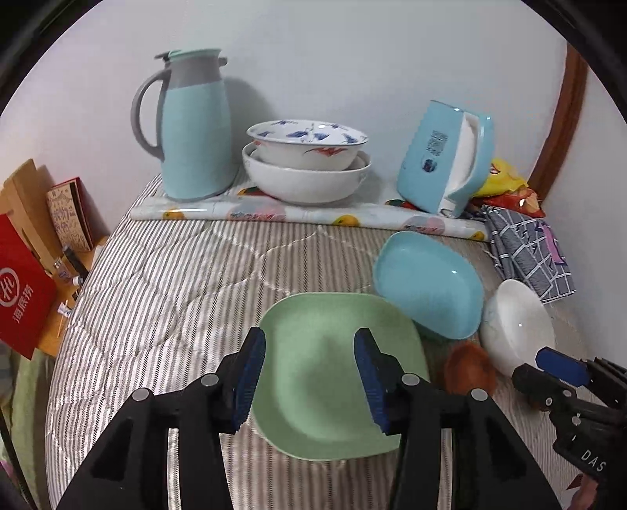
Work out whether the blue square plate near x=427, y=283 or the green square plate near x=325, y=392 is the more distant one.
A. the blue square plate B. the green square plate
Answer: A. the blue square plate
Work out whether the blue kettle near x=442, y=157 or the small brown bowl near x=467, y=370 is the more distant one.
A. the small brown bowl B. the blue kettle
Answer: B. the blue kettle
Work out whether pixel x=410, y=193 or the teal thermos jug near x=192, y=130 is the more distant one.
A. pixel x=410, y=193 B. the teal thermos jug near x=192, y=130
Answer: A. pixel x=410, y=193
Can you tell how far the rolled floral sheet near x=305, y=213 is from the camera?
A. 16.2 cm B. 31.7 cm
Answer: B. 31.7 cm
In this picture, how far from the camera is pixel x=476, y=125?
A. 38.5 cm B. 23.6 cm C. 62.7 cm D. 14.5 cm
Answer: B. 23.6 cm
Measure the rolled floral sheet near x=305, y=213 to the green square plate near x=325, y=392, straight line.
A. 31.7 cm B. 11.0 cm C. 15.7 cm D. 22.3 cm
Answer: D. 22.3 cm
